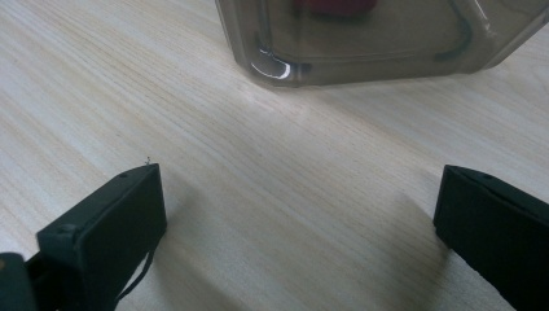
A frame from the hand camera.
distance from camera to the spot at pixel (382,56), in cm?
13.0 centimeters
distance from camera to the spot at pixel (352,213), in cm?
9.8 centimeters
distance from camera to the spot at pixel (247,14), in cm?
13.8 centimeters
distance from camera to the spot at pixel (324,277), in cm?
8.8 centimeters
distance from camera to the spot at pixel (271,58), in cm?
12.8 centimeters
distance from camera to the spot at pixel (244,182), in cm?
10.3 centimeters
